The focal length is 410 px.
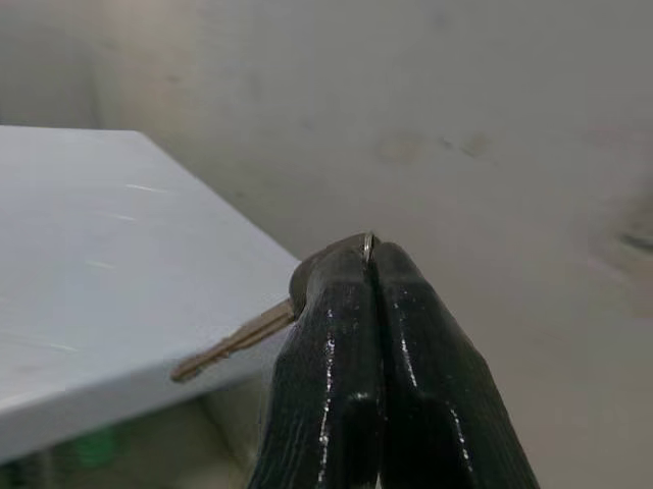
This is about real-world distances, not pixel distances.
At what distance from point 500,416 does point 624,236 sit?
1.111 feet

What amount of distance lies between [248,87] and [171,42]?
1.100 ft

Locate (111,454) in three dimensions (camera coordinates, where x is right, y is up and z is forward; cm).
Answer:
(-44.7, -45.5, 86.3)

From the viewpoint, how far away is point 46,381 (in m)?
0.27

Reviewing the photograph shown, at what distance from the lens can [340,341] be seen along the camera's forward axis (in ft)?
0.20

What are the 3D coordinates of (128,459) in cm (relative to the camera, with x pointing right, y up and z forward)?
(-41.2, -46.4, 86.0)

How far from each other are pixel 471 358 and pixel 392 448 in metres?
0.02

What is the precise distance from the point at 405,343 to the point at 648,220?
0.34 metres

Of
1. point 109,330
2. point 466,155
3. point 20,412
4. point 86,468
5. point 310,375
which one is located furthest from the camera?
point 86,468

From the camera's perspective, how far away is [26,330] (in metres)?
0.31

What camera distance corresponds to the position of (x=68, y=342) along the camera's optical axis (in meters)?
0.30

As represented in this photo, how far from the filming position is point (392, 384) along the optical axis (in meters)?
0.06

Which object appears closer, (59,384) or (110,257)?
(59,384)

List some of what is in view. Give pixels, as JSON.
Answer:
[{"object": "key", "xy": [234, 340]}]

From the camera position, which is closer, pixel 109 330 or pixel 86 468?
pixel 109 330

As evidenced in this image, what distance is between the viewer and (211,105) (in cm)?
88.5

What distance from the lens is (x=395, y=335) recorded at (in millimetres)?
65

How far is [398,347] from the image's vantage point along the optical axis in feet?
0.21
